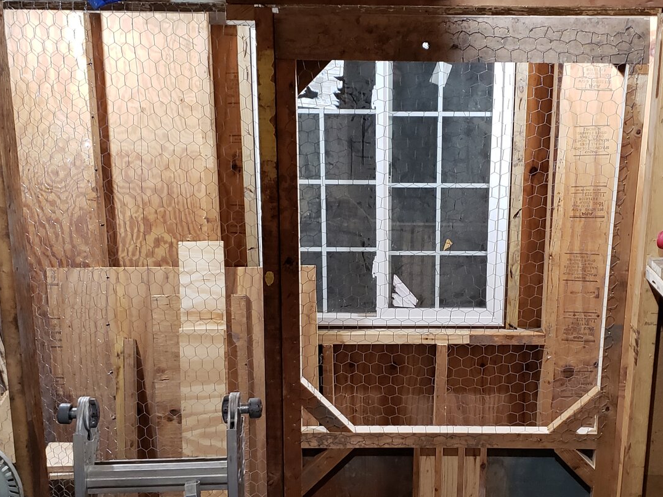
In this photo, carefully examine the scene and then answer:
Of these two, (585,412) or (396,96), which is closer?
(585,412)

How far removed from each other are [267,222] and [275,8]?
17.6 inches

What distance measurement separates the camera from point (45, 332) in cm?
250

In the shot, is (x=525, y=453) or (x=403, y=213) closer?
(x=525, y=453)

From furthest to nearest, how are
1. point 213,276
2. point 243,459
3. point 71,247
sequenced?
point 71,247
point 213,276
point 243,459

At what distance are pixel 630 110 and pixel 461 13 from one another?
1.42 ft

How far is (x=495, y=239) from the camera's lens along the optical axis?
2445 millimetres

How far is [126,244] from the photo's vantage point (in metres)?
2.79

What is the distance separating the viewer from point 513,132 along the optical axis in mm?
2408

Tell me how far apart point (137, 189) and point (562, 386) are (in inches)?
59.5

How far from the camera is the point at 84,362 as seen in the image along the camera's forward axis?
2490mm

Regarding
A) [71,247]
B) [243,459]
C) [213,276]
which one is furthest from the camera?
[71,247]

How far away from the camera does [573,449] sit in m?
1.98

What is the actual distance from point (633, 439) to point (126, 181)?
1.78 meters

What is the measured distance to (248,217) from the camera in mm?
2354

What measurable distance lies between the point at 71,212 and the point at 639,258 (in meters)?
1.78

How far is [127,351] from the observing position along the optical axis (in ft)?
8.31

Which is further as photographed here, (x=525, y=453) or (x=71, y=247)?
(x=71, y=247)

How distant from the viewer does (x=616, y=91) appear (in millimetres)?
2111

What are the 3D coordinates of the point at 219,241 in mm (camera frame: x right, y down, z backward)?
(-343, -19, -2537)

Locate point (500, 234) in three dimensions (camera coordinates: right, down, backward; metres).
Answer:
(0.51, -0.04, -2.44)

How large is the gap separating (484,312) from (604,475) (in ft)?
2.26

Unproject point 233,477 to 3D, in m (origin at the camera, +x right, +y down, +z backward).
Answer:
(-0.21, 0.50, -1.74)
